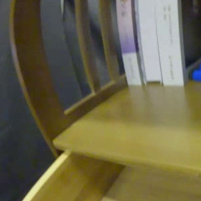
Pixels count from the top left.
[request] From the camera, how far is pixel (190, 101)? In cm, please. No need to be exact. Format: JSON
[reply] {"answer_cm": 23}
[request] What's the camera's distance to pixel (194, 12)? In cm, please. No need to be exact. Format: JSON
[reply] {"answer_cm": 31}
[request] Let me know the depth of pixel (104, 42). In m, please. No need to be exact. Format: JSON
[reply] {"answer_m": 0.33}
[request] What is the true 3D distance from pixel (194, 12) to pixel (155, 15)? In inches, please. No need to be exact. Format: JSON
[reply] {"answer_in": 3}
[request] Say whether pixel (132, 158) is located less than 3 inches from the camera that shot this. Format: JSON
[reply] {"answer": false}
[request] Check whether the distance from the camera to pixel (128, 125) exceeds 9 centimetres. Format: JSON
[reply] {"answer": true}
